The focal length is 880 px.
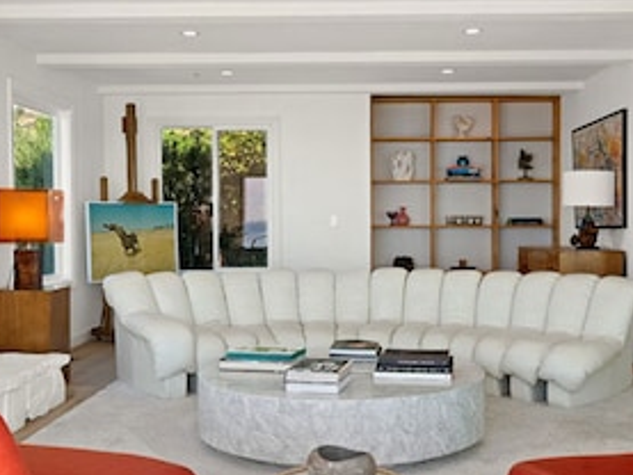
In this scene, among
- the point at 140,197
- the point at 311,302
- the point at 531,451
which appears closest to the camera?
the point at 531,451

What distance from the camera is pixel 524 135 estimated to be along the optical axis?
9.41m

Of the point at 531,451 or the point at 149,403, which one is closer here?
the point at 531,451

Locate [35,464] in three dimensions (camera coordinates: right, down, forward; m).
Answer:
(-0.90, 0.73, 2.82)

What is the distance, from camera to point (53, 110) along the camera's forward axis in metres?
7.76

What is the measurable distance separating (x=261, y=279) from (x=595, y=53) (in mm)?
3193

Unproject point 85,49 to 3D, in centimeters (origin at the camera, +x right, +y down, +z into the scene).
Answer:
(-185, -151, 709)

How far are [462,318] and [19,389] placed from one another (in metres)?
3.04

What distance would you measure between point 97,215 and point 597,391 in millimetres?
4764

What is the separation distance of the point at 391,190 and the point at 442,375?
217 inches

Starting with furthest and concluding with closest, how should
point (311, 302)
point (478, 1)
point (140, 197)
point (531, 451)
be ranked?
point (140, 197) → point (311, 302) → point (478, 1) → point (531, 451)

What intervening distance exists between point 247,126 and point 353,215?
142cm

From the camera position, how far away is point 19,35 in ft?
21.2

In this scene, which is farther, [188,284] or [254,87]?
[254,87]

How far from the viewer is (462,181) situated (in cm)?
927

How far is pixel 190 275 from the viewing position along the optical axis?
6344mm

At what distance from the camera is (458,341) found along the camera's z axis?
5727 millimetres

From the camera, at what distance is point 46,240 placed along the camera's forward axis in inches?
231

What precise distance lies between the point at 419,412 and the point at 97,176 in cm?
567

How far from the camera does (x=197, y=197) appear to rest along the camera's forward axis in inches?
358

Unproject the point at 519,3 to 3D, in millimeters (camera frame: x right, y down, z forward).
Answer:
(1260, -1449, 5433)

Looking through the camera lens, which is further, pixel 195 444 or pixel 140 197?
pixel 140 197

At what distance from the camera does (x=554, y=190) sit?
370 inches
